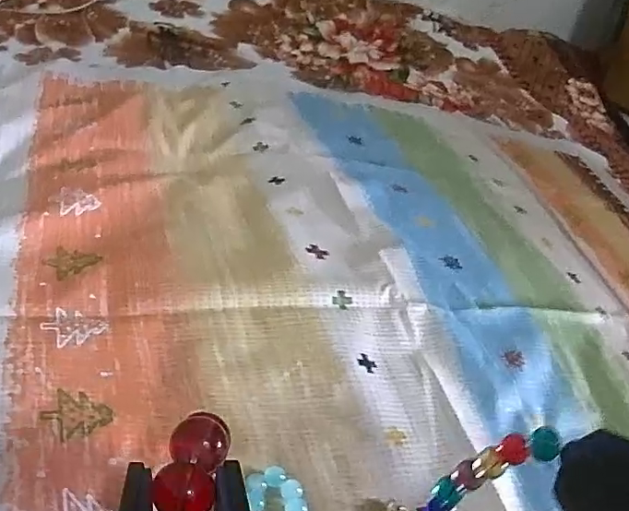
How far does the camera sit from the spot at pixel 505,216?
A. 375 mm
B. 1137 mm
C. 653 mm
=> C.
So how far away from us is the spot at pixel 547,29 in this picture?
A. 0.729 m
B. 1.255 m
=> B.
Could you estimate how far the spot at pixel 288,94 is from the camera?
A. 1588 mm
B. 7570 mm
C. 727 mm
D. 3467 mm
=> C.
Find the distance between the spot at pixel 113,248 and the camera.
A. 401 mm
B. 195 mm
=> A.
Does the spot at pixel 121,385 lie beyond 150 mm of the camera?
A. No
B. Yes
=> B.
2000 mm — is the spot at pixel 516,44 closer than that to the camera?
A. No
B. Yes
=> B.
